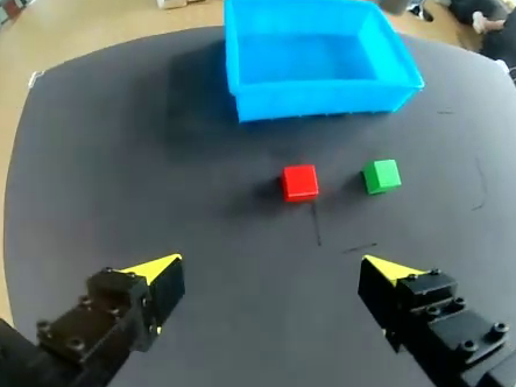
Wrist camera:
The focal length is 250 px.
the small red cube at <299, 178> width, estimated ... 3.2 cm
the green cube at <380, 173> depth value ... 24.5 cm
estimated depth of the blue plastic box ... 32.2 cm
